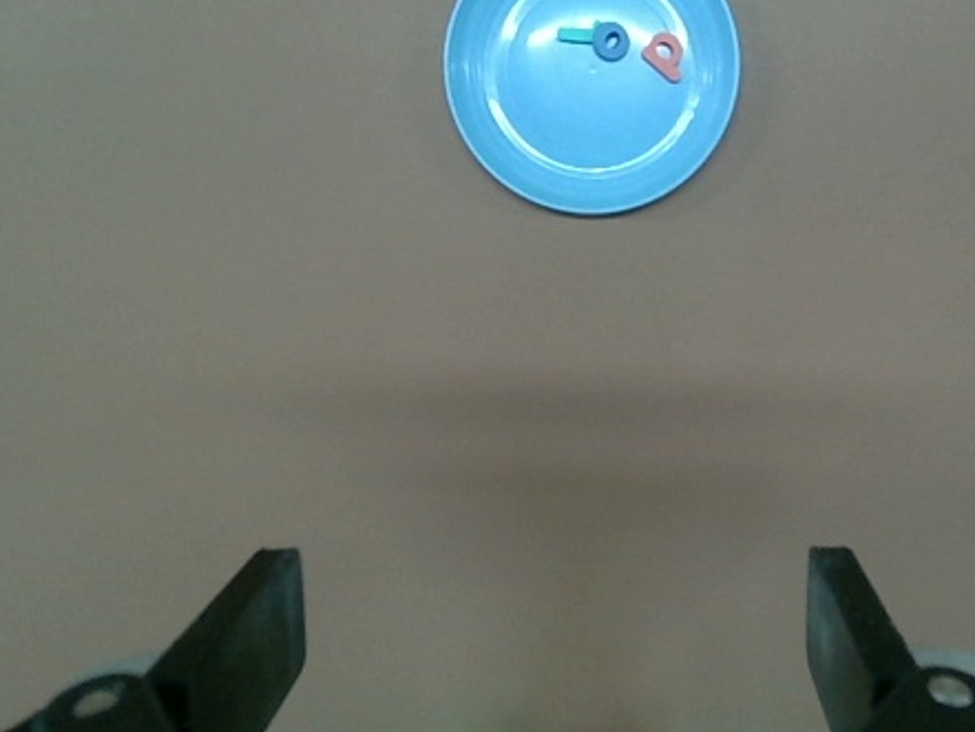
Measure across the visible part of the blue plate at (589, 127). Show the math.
True span ≈ 19.8 cm
Edge pixels: (445, 65), (739, 65)
Span in the image = 739 - 445 = 294 px
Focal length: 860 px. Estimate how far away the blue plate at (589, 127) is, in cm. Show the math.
Depth = focal length · true span / span in the image = 860 · 19.8 / 294 = 57.9 cm
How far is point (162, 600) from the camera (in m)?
0.639
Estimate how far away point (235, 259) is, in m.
0.612
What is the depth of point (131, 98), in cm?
60.0
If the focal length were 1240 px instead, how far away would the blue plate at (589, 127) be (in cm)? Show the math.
Depth = focal length · true span / span in the image = 1240 · 19.8 / 294 = 83.5 cm
